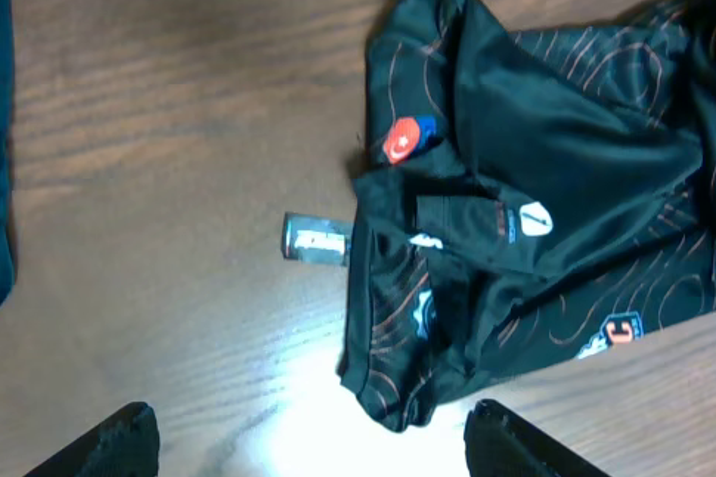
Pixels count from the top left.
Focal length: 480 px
Query: Would moving the gripper 150 millimeters in its pointing direction leave it still before the small black tag near (315, 239)? Return a boolean.
Result: true
Query: Sideways distance, fingertips to the small black tag near (315, 239)? No need to be exact. Use a full sentence.
Result: The sideways correction needed to align the end effector with the small black tag near (315, 239) is 1 millimeter right.
